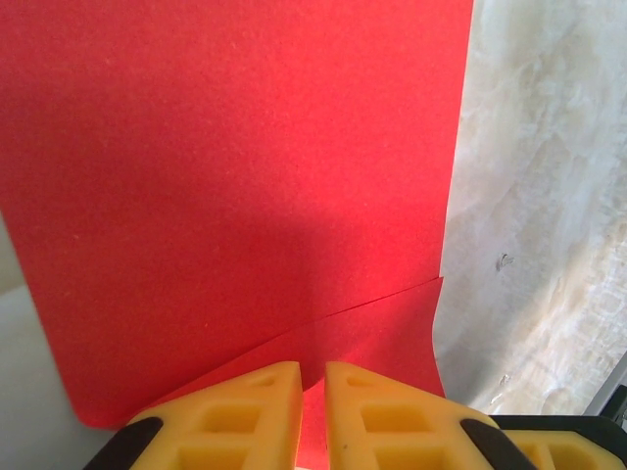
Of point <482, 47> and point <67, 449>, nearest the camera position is point <67, 449>.
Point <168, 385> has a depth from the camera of 7 centimeters.
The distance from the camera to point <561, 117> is 15 centimeters.
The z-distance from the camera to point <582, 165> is 18 centimeters.
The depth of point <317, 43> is 7 centimeters.
